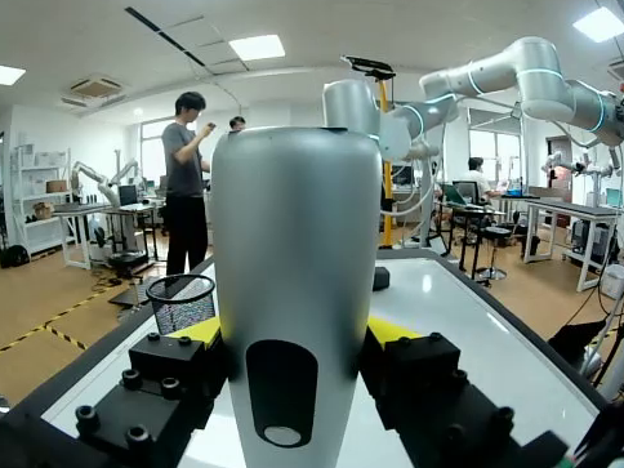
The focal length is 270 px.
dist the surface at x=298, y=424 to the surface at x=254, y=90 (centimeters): 503.6
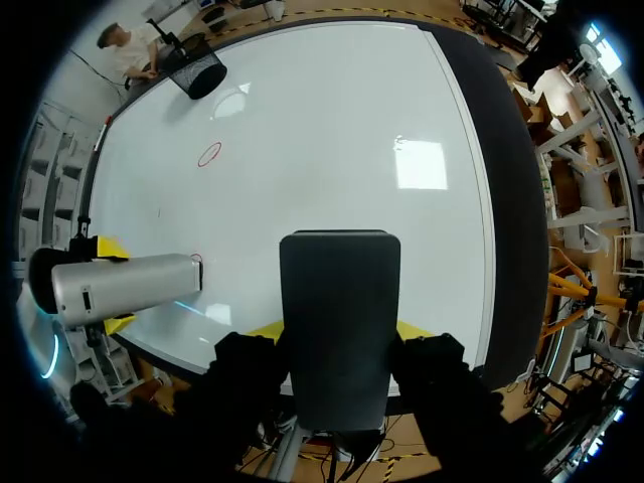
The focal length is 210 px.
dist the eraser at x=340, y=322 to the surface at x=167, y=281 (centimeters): 18.8
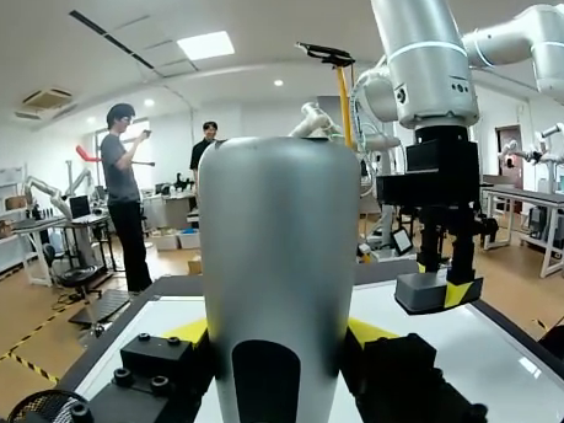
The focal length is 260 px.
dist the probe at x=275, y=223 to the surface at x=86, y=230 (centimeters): 321.7
